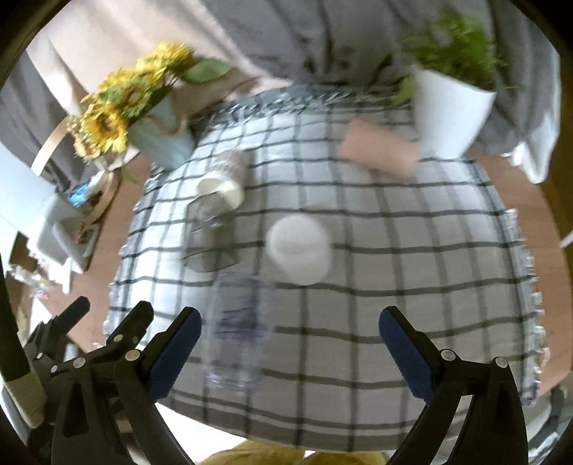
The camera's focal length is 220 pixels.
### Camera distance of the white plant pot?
~212 millimetres

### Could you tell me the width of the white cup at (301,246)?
~83 millimetres

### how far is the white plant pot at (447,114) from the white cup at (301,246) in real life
~287 millimetres

